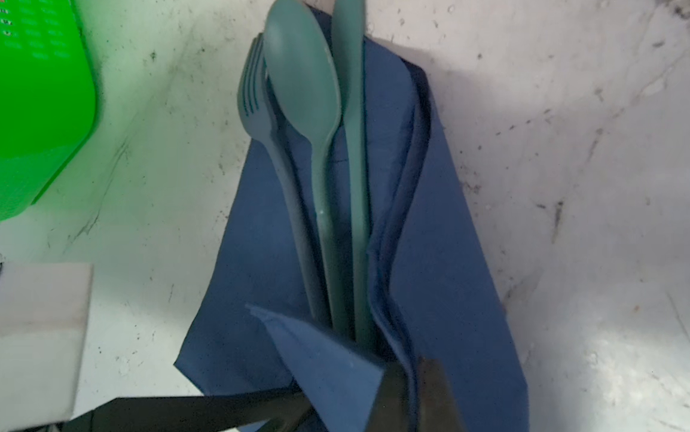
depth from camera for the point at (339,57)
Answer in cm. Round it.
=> 15
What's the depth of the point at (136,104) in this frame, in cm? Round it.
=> 27
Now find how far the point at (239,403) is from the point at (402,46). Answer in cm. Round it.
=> 15
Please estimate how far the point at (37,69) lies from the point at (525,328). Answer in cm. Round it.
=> 29
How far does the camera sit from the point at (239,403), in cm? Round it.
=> 19
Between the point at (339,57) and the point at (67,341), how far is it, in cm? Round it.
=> 11
